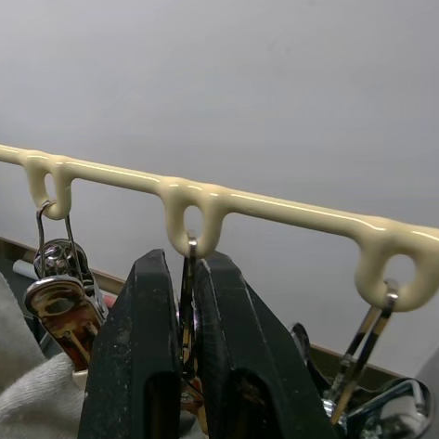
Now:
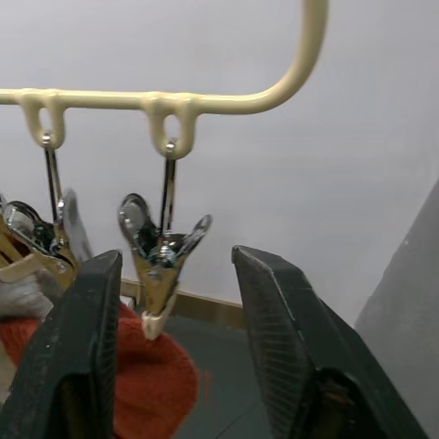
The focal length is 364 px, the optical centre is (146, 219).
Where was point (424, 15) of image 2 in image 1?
out of view
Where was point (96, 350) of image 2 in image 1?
on the gripper
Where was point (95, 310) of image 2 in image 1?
on the gripper
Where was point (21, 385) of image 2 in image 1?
on the gripper
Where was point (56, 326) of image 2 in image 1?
on the gripper
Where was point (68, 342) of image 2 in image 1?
on the gripper
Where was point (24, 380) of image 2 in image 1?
on the gripper
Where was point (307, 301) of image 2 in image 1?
on the gripper
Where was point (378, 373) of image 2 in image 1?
on the gripper
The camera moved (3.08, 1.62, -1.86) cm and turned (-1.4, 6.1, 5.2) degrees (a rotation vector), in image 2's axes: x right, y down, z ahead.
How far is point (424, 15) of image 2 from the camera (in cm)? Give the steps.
Same point in image 1: out of view, so can't triangulate
Estimated depth: about 58.5 cm
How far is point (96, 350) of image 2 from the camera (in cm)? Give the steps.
Same point in image 1: it moves with the camera, so can't triangulate
Estimated depth: about 6.5 cm
